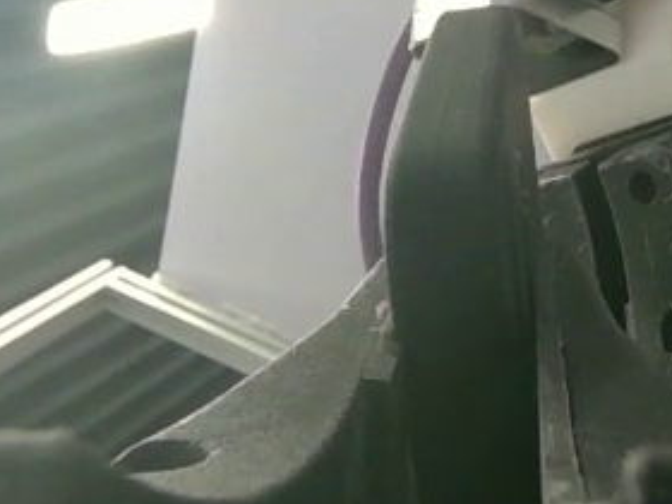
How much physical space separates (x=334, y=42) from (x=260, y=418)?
80.0cm

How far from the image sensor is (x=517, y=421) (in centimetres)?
10.0

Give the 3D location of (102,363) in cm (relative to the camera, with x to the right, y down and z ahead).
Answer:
(-21.5, 10.2, 107.0)

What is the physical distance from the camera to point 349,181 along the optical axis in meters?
0.91

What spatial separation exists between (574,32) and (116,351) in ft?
2.92

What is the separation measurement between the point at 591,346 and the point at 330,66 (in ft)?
2.61

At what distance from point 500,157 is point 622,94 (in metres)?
0.16

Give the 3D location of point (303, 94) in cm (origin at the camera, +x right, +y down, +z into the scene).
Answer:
(-2.5, -13.5, 90.0)

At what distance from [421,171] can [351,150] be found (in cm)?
79.7

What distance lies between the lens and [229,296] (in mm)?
1028

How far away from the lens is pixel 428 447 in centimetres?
10.1

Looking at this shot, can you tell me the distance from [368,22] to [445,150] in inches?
29.83

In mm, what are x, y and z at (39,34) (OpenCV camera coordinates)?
(-691, -523, 2598)

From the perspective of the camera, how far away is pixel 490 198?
10.1 cm

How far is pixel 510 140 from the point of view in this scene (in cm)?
11.1

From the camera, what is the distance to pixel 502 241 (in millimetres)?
101

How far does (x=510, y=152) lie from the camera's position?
0.11 meters

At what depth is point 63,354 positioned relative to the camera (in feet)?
3.44
